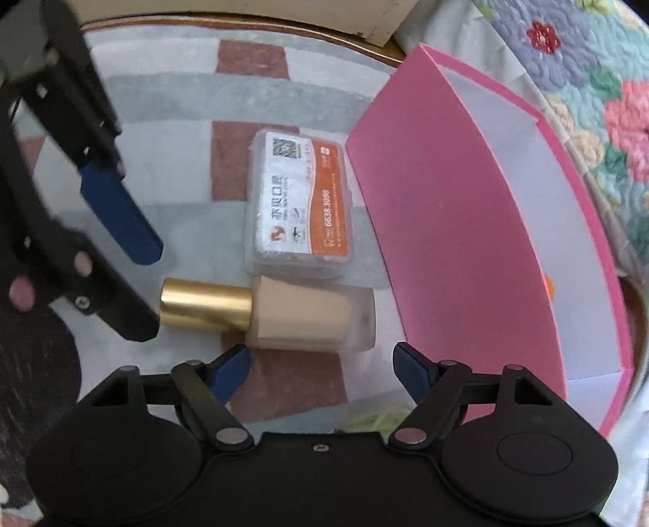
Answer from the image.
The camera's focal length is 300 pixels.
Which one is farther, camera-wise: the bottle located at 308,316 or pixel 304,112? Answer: The more distant is pixel 304,112.
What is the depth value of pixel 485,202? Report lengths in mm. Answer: 123 mm or so.
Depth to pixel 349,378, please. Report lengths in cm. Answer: Estimated at 17.6 cm.
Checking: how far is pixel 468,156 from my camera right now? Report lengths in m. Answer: Roughly 0.126 m from the viewpoint.
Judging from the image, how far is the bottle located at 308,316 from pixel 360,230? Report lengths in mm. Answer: 88 mm
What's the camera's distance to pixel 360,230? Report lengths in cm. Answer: 20.7 cm, roughly.
